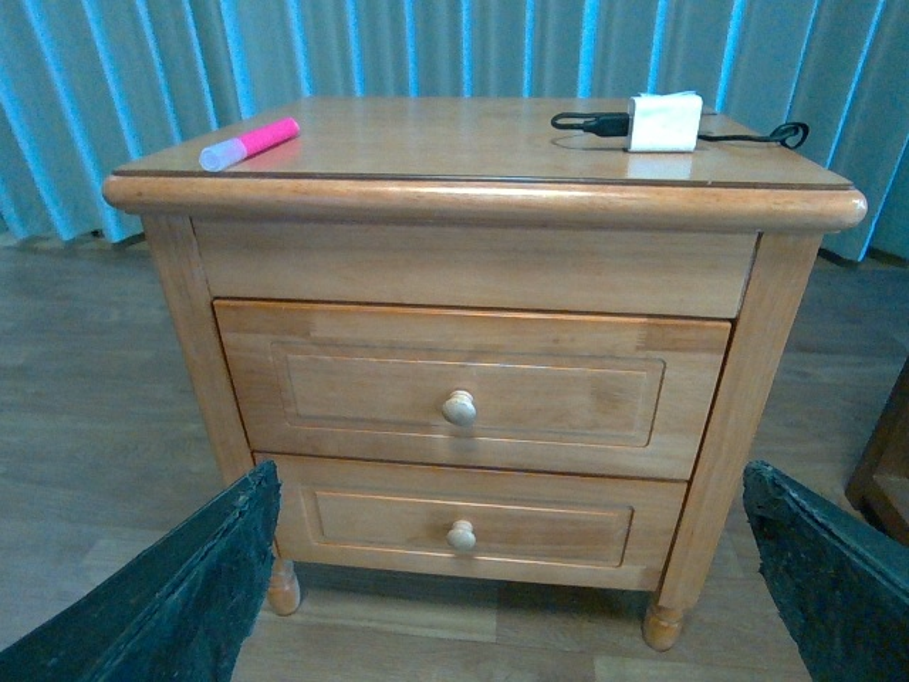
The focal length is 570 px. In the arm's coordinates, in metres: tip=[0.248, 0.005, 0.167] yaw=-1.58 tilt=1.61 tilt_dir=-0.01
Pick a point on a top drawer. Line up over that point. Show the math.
Top drawer: at (469, 388)
Going straight down, the gripper lands: below the image
Gap right in the image ≈ -0.005 m
Gap up in the image ≈ 0.285 m
Image right, in the arm's axes = (cos(yaw), sin(yaw)) = (cos(-1.58), sin(-1.58)) = (-0.009, -1.000)
Image up, in the arm's axes = (-sin(yaw), cos(yaw)) = (1.000, -0.009)
Move = gap right × image right + gap up × image up = -0.005 × (-0.009, -1.000) + 0.285 × (1.000, -0.009) = (0.285, 0.002) m
New position = tip + move = (0.248, 0.005) + (0.285, 0.002) = (0.533, 0.007) m
Length of the move = √(0.285² + 0.002²) = 0.285 m
Already lined up (within 0.02 m)? 0.285 ≥ 0.02, so no
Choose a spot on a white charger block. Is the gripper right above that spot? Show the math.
White charger block: at (666, 120)
Going straight down, the gripper lands: below the image
Gap right in the image ≈ 0.136 m
Gap up in the image ≈ 0.340 m
Image right, in the arm's axes = (cos(yaw), sin(yaw)) = (cos(-1.58), sin(-1.58)) = (-0.009, -1.000)
Image up, in the arm's axes = (-sin(yaw), cos(yaw)) = (1.000, -0.009)
Move = gap right × image right + gap up × image up = 0.136 × (-0.009, -1.000) + 0.340 × (1.000, -0.009) = (0.339, -0.139) m
New position = tip + move = (0.248, 0.005) + (0.339, -0.139) = (0.587, -0.134) m
Length of the move = √(0.339² + (-0.139)²) = 0.366 m
Lined up (within 0.02 m)? 0.366 ≥ 0.02, so no
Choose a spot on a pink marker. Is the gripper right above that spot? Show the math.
Pink marker: at (252, 142)
Going straight down, the gripper lands: below the image
Gap right in the image ≈ -0.154 m
Gap up in the image ≈ 0.339 m
Image right, in the arm's axes = (cos(yaw), sin(yaw)) = (cos(-1.58), sin(-1.58)) = (-0.009, -1.000)
Image up, in the arm's axes = (-sin(yaw), cos(yaw)) = (1.000, -0.009)
Move = gap right × image right + gap up × image up = -0.154 × (-0.009, -1.000) + 0.339 × (1.000, -0.009) = (0.340, 0.151) m
New position = tip + move = (0.248, 0.005) + (0.340, 0.151) = (0.588, 0.156) m
Length of the move = √(0.340² + 0.151²) = 0.372 m
Lined up (within 0.02 m)? 0.372 ≥ 0.02, so no
